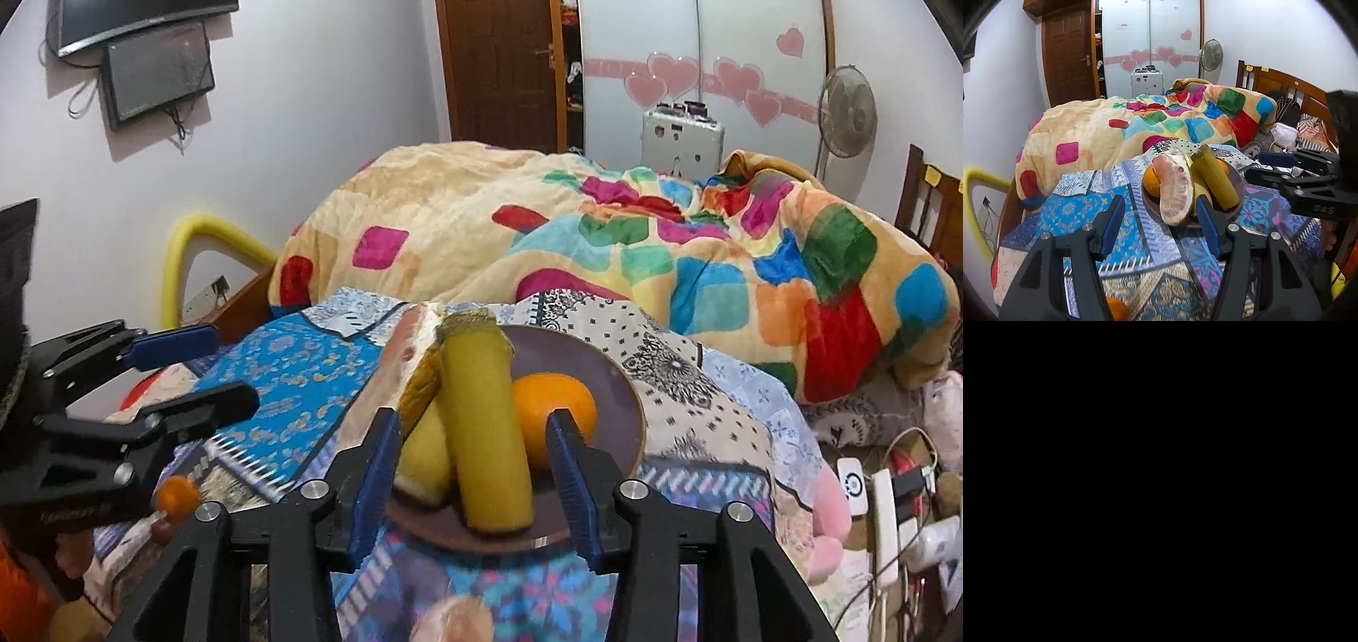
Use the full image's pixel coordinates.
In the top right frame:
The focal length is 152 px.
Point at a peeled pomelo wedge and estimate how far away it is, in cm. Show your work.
Location: (1175, 188)
Edge pixels: (1160, 190), (1193, 184)
Apparent size = √((1193 − 1160)² + (190 − 184)²) = 34 px
Actual size ≈ 4.9 cm
Distance from the camera = focal length × actual size ÷ apparent size = 152 × 4.9 ÷ 34 = 21.9 cm
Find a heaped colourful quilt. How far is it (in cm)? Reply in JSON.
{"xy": [1135, 123], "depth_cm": 53.7}
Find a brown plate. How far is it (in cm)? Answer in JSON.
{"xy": [1240, 183], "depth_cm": 26.5}
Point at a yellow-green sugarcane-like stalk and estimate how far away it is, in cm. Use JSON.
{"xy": [1217, 180], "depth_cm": 21.4}
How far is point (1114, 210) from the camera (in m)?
0.094
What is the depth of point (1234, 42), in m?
1.230
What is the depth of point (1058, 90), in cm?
190.9
